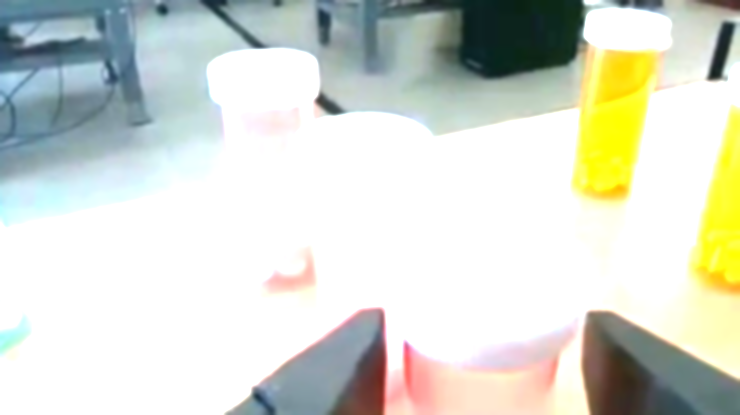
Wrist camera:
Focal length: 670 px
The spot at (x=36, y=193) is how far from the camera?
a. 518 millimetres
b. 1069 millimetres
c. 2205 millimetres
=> c. 2205 millimetres
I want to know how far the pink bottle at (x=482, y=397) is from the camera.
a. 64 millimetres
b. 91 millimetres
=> b. 91 millimetres
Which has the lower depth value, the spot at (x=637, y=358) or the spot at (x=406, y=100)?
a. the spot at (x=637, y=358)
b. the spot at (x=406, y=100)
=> a. the spot at (x=637, y=358)
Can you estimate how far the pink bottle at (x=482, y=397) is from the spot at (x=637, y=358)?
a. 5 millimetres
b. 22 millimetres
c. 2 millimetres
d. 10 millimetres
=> b. 22 millimetres
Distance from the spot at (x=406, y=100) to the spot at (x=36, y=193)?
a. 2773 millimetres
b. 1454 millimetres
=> b. 1454 millimetres
